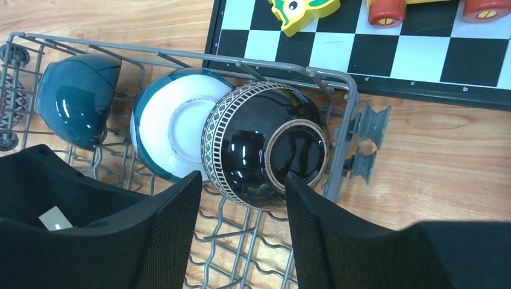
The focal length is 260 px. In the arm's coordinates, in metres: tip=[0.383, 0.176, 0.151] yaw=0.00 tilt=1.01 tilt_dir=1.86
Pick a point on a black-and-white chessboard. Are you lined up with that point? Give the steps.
Black-and-white chessboard: pixel (435, 59)
Spot straight below the gripper: (263, 175)
Error right in the image ≈ 0.117 m
Error up in the image ≈ 0.091 m
Image right, in the arm's axes = (cos(yaw), sin(yaw)) = (cos(0.00), sin(0.00)) = (1.000, 0.000)
Image up, in the arm's axes = (-sin(yaw), cos(yaw)) = (0.000, 1.000)
Move = error right · image right + error up · image up = 0.117 · (1.000, 0.000) + 0.091 · (0.000, 1.000) = (0.117, 0.091) m
Goal = tip + move = (0.383, 0.176) + (0.117, 0.091) = (0.500, 0.267) m
Length of the move = √(0.117² + 0.091²) = 0.148 m
Lined up (within 0.02 m)? 0.148 ≥ 0.02, so no
